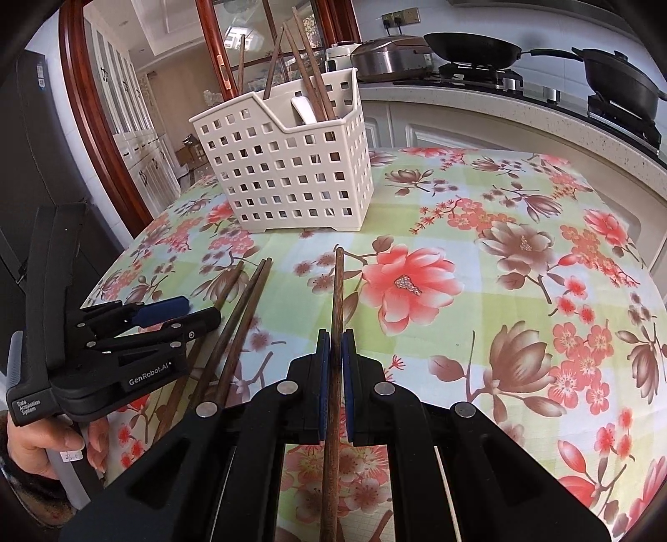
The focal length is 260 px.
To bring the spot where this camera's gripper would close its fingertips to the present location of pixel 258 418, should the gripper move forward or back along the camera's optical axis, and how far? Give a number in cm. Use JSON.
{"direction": "back", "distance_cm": 6.5}

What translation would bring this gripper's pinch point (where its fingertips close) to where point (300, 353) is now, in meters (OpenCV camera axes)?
(-0.024, 0.015, 0.035)

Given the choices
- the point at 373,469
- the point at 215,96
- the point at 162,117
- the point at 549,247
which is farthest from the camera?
the point at 162,117

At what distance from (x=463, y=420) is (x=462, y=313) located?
108mm

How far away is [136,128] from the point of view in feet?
5.178

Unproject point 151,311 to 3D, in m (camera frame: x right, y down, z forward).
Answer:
(-0.154, 0.030, 0.174)

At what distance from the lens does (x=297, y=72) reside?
118.0cm

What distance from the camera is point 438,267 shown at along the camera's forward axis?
0.191 m

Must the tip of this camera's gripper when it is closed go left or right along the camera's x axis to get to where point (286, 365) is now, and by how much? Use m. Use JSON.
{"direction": "left", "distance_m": 0.033}

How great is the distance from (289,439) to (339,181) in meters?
0.192

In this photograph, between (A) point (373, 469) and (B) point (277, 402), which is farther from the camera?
(A) point (373, 469)

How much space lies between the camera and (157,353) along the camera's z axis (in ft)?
0.359

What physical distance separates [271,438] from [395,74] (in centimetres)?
110.6

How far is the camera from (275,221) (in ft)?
0.854

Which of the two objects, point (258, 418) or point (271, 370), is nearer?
point (258, 418)

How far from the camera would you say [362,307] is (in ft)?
0.592

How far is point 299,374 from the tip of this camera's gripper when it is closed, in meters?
0.042

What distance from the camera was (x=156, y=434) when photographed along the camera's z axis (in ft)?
0.423

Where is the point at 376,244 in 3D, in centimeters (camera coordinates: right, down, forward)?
(3.6, -2.8, 22.6)

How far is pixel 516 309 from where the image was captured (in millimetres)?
148

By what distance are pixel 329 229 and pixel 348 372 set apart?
18.4 cm

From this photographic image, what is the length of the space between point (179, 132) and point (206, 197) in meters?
5.680

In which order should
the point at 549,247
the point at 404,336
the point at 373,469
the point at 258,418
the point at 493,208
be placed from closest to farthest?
the point at 258,418
the point at 373,469
the point at 404,336
the point at 549,247
the point at 493,208

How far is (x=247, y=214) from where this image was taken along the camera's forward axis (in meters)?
0.263

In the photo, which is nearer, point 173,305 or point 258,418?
point 258,418

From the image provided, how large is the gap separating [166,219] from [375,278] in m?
0.436

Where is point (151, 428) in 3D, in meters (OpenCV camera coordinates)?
(-0.141, 0.117, 0.133)
